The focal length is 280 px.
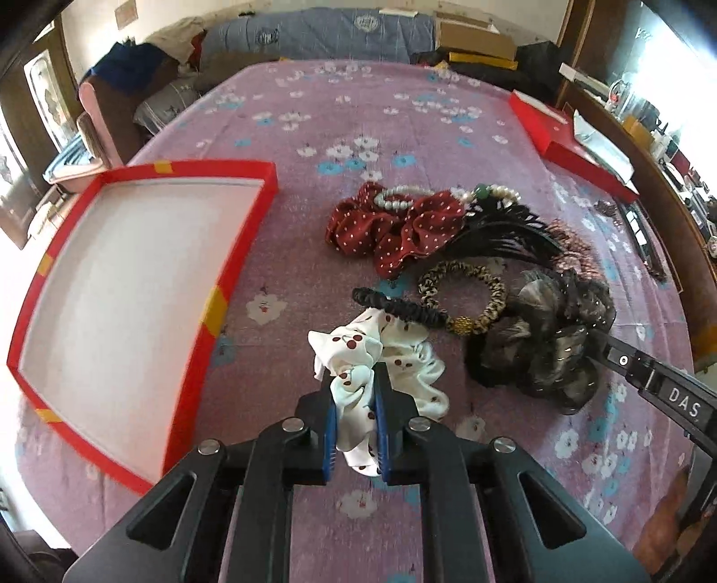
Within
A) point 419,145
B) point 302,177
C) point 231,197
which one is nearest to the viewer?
point 231,197

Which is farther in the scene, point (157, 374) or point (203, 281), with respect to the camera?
point (203, 281)

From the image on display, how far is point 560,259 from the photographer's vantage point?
18.1 cm

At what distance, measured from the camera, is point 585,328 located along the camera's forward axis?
0.123 metres

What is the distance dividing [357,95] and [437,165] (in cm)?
21.1

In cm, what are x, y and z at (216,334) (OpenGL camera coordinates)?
(-9.2, -2.3, -16.3)

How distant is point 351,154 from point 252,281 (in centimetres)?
17.3

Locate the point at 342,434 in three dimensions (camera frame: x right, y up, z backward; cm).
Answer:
(-0.5, -5.1, -9.6)

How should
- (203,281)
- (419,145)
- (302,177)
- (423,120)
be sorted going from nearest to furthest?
(203,281) → (302,177) → (419,145) → (423,120)

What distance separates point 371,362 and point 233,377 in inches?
3.86

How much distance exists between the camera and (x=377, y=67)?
414 mm

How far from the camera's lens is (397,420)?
0.080 m

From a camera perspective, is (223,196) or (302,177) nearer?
(223,196)

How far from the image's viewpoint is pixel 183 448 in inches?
4.84

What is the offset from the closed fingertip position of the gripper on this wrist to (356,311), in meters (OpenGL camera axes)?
(0.000, 0.027, -0.052)

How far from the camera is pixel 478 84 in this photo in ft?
1.330

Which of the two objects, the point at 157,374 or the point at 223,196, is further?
the point at 223,196

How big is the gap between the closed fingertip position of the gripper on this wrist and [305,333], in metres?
0.056

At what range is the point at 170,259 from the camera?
0.185 metres

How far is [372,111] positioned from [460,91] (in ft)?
0.799

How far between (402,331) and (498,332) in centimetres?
7.2

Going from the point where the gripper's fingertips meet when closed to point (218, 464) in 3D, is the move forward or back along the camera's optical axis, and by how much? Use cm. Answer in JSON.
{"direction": "back", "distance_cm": 7.4}

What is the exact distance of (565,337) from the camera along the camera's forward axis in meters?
0.126

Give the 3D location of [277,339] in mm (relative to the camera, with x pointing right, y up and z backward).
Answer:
(-51, -25, -171)

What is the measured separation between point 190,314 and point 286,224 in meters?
0.103

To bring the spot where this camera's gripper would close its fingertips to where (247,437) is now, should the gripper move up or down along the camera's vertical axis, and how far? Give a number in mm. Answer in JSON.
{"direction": "down", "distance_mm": 48}

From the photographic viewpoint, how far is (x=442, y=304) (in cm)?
18.6
